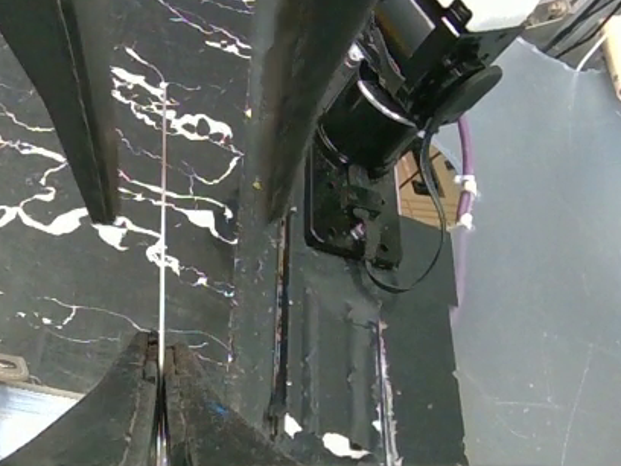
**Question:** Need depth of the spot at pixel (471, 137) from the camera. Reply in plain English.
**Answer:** Somewhere near 59.7 centimeters.

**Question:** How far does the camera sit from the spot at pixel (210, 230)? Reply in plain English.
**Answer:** Around 41.0 centimeters.

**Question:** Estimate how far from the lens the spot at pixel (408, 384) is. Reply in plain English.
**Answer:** The spot at pixel (408, 384) sits about 41.8 centimeters away.

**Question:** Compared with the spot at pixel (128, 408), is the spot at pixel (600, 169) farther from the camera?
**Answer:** yes

